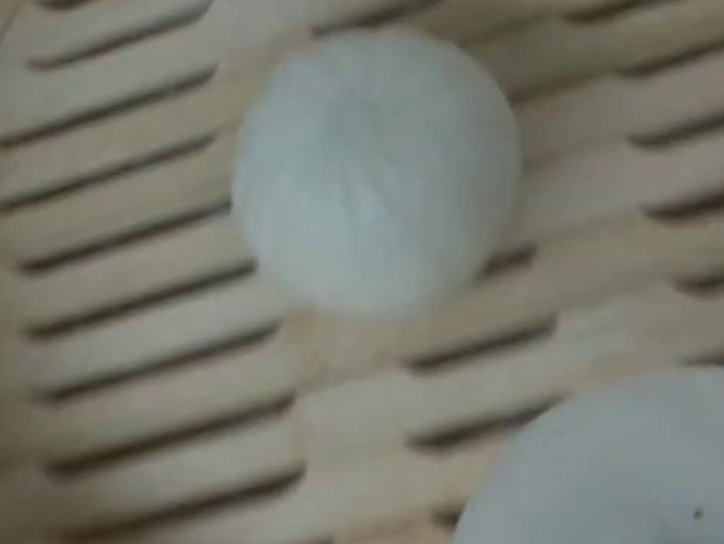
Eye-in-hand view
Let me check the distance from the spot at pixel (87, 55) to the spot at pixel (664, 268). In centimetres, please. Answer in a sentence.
That's roughly 12.6 cm.
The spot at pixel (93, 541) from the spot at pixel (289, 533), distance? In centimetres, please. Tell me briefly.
About 3.9 cm.
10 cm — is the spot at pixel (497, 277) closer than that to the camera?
No
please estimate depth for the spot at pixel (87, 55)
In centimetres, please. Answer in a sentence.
It's about 27.6 cm away.
